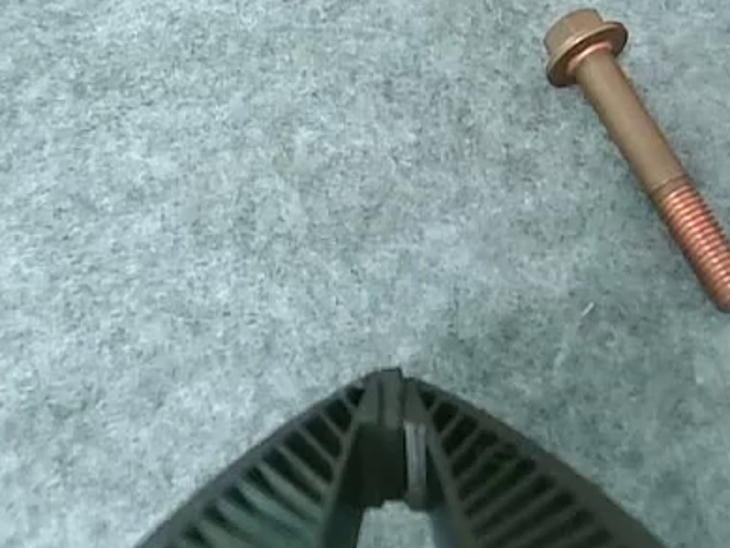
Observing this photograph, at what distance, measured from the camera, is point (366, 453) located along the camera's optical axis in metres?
0.12

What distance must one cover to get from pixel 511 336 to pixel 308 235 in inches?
1.99

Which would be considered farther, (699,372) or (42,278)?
(42,278)

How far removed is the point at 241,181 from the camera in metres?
0.20

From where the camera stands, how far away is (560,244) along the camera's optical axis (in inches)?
7.22

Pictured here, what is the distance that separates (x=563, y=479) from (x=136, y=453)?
10.4cm

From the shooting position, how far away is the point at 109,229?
197 mm

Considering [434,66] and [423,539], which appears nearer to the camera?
[423,539]

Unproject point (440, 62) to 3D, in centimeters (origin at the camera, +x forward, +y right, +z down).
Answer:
(20.5, 1.8, -5.2)

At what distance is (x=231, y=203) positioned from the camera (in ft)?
0.64

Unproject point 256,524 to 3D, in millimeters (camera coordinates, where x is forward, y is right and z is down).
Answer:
(96, -12, 28)

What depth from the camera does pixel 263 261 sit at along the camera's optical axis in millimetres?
190

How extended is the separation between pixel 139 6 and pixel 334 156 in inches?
2.68

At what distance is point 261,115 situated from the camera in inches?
8.03

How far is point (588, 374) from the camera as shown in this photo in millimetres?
172

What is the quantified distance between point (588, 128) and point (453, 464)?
11.2cm

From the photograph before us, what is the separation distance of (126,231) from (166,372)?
3.5 cm

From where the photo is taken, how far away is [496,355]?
0.18m

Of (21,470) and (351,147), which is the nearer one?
(21,470)

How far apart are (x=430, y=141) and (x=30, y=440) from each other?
10.5cm

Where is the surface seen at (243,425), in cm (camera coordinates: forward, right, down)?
(17.6, -2.4, 3.1)
